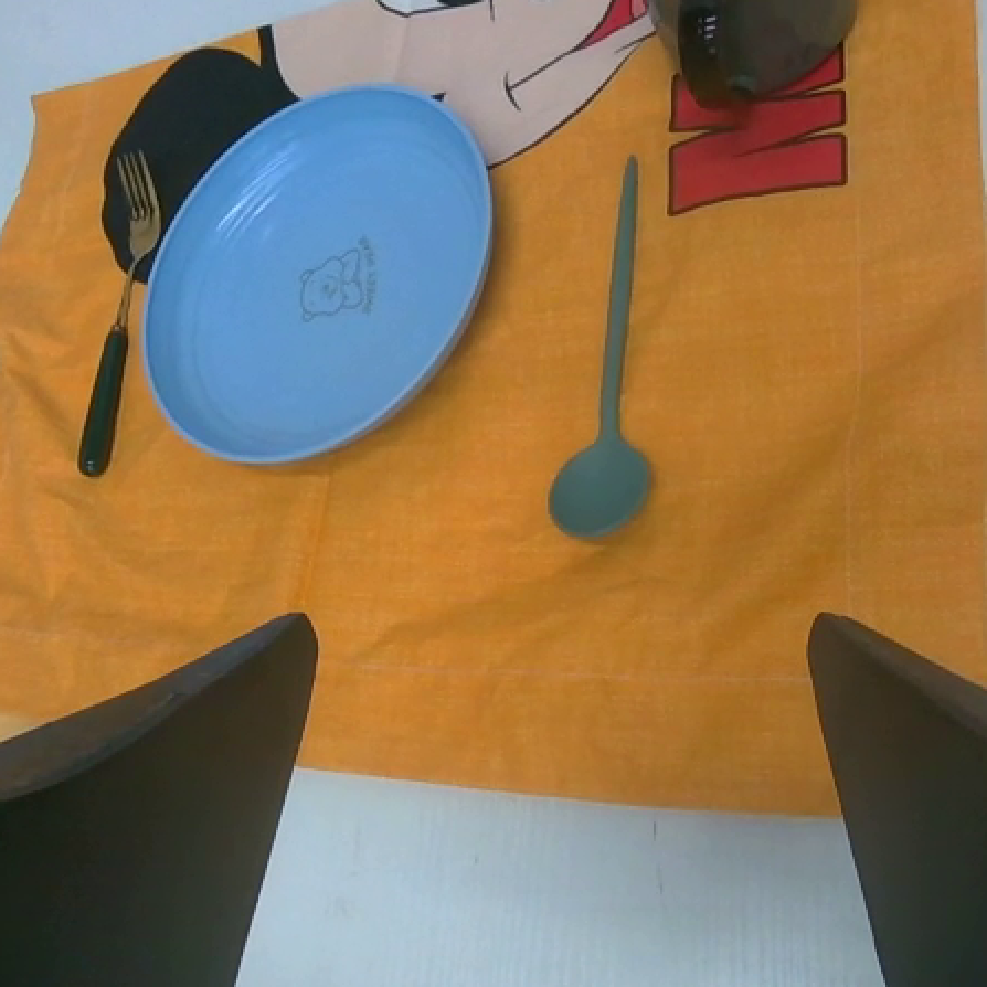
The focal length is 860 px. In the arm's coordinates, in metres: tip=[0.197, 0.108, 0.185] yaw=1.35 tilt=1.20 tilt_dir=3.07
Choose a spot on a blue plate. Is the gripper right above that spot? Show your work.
Blue plate: at (321, 266)
Where the gripper would land: (739, 706)
Offset right in the image: about -0.196 m
Offset up in the image: about 0.225 m
Image right, in the arm's axes = (cos(yaw), sin(yaw)) = (cos(1.35), sin(1.35)) = (0.219, 0.976)
Image up, in the arm's axes = (-sin(yaw), cos(yaw)) = (-0.976, 0.219)
Move = offset right * image right + offset up * image up = -0.196 * (0.219, 0.976) + 0.225 * (-0.976, 0.219) = (-0.263, -0.142) m
Goal = tip + move = (0.197, 0.108) + (-0.263, -0.142) = (-0.066, -0.034) m
Distance to move = sqrt((-0.263)^2 + (-0.142)^2) = 0.299 m
Lined up (within 0.02 m)? 0.299 >= 0.02, so no
